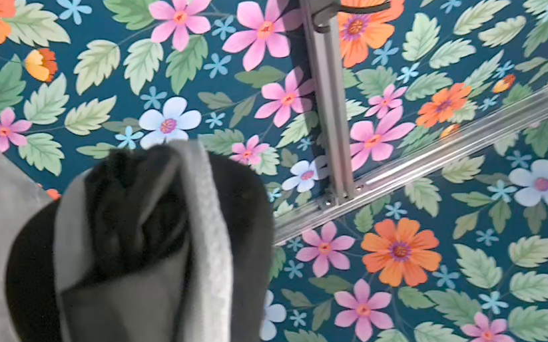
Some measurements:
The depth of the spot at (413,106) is 79.3 centimetres.
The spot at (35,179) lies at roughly 54.3 centimetres from the camera.
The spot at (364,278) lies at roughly 83.9 centimetres from the camera.
